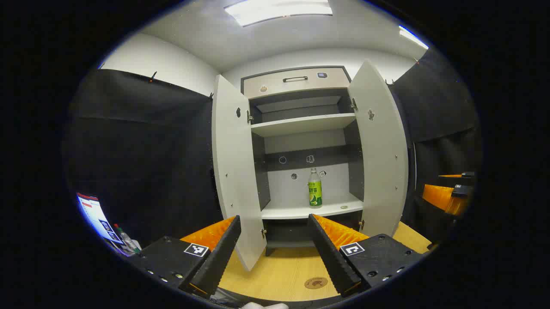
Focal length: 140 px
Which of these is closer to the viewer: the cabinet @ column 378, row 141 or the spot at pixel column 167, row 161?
The cabinet @ column 378, row 141.

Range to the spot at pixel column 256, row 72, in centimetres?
About 150.8 centimetres.

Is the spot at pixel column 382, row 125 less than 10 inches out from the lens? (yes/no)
No.

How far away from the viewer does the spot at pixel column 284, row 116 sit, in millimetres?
About 811 millimetres.

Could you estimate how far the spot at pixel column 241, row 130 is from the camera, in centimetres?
About 46.8 centimetres.

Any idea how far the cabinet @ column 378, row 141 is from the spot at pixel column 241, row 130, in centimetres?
About 46.9 centimetres.

